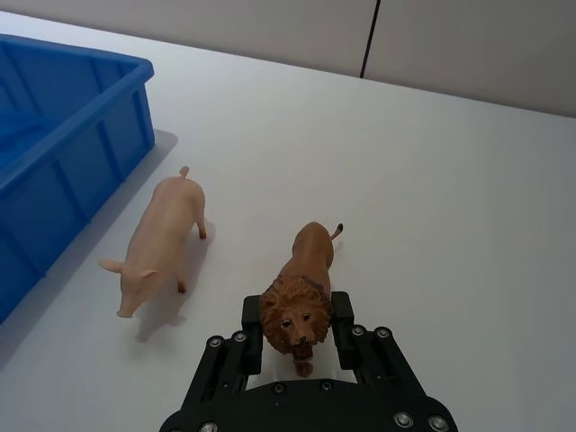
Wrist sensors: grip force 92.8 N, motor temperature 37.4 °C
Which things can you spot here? Toy pig, toy lion, blue bin, black gripper, white table
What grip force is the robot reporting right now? 92.8 N
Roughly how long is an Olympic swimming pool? 50 metres
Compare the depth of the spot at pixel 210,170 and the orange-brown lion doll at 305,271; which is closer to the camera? The orange-brown lion doll at 305,271, I think.
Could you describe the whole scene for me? A black gripper reaches in from the bottom of the view, with its two fingers on either side of a brown toy lion's head. A pink toy pig stands to the left, next to a blue plastic bin. Everything is on a plain white surface with a pale wall behind it.
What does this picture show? It shows a gripper around the head of a toy lion on a white table, with a toy pig and a blue bin nearby.
